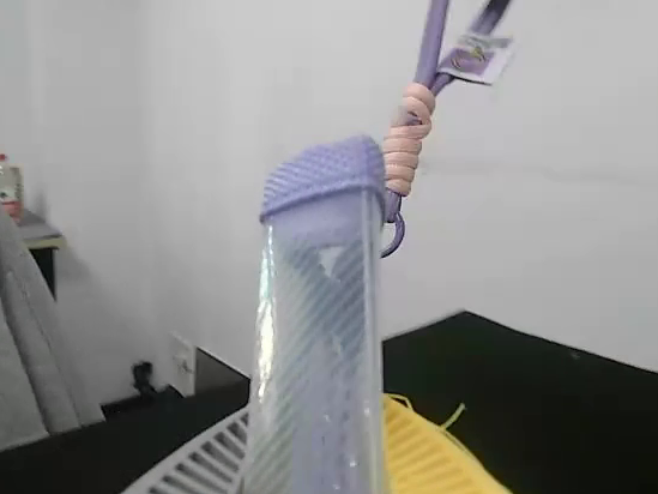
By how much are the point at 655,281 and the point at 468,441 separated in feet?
1.254

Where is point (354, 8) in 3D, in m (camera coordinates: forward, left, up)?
(1.015, -0.046, 0.439)

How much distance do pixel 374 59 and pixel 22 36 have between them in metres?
1.192

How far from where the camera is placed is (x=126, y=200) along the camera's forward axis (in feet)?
5.723

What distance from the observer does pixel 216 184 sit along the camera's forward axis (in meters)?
1.537

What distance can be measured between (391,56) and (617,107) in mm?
405

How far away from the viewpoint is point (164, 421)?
470 millimetres

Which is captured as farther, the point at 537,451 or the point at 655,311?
the point at 655,311

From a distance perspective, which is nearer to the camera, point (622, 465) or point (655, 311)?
point (622, 465)

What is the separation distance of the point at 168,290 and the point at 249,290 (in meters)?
0.541

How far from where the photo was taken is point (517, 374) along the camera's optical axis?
1.791ft

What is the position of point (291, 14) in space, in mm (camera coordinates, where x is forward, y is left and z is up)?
(1164, 79, 492)

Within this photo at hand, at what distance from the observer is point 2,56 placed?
5.202 ft

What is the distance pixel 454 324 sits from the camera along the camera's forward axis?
66.3 cm

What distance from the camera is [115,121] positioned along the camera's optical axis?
1692 mm

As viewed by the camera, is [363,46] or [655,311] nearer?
[655,311]

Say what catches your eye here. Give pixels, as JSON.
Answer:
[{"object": "pouch", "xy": [318, 331]}]

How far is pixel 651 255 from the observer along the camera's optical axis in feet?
2.215
